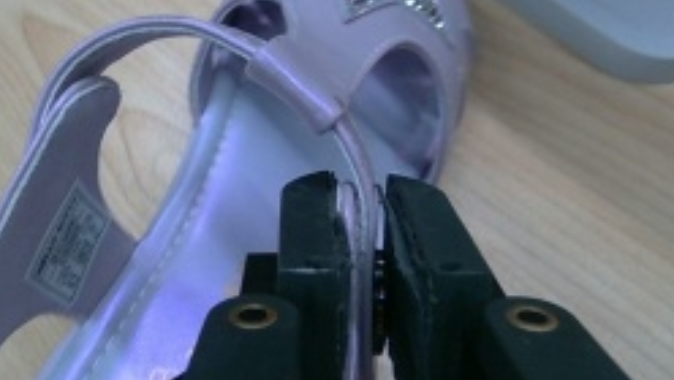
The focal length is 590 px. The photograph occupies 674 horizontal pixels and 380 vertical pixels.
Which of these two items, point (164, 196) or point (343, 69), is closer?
point (343, 69)

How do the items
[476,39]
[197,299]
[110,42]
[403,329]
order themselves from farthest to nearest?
[476,39], [197,299], [110,42], [403,329]

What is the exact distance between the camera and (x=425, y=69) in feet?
0.473

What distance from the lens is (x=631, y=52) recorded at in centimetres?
17.4

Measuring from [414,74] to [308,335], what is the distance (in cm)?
8.4

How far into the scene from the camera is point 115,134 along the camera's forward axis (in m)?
0.174

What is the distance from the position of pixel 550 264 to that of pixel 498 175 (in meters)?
0.028

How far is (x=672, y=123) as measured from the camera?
6.93 inches

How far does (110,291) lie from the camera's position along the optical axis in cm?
14.5

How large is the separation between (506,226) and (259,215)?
0.066 m

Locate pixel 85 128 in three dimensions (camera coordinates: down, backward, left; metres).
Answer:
(-0.013, -0.118, 0.052)

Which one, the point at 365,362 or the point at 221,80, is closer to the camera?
the point at 365,362

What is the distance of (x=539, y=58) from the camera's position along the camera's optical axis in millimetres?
186

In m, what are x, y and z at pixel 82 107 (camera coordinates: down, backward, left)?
(-0.016, -0.115, 0.051)

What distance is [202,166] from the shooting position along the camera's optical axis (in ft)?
0.525

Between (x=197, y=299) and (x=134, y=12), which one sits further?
(x=134, y=12)

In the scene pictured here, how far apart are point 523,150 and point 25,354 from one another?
141mm

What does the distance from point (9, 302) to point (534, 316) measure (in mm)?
93

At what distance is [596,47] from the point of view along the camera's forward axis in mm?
181

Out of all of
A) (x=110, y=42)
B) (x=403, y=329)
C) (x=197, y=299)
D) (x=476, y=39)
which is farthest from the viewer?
(x=476, y=39)

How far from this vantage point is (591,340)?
6.6cm

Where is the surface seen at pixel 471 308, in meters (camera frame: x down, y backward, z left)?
(0.015, -0.075, -0.017)

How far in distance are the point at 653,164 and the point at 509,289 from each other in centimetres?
5.8
